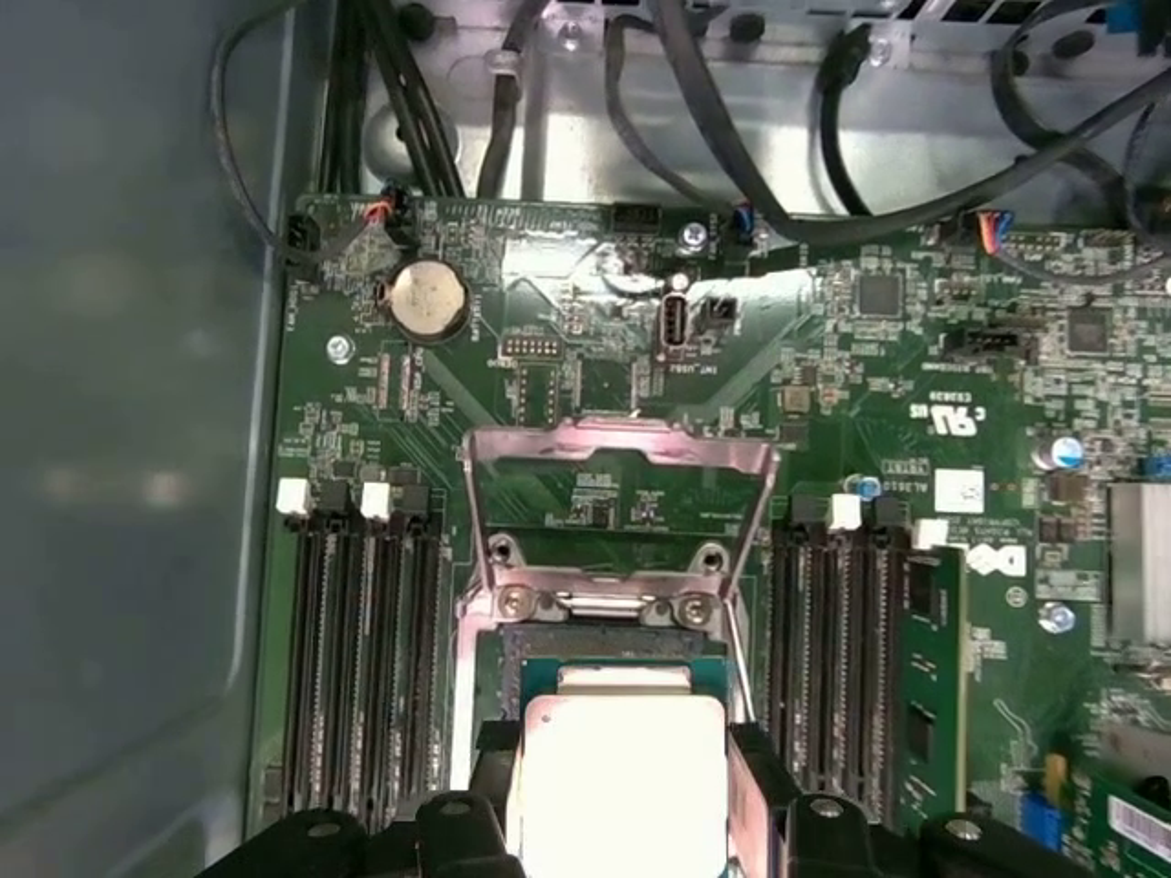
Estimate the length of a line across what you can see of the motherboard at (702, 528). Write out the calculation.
Real size ≈ 22.1 cm
Endpoints: (275, 506), (1152, 553)
Size in pixels = √((1152 - 275)² + (553 - 506)²) = 878 px
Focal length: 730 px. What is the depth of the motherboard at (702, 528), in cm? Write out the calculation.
Distance = focal length × real size / size in pixels = 730 × 22.1 / 878 = 18.4 cm
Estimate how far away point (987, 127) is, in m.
0.216
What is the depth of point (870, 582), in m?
0.188
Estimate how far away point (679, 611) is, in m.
0.186
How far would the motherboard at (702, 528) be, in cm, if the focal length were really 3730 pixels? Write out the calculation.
Distance = focal length × real size / size in pixels = 3730 × 22.1 / 878 = 93.9 cm
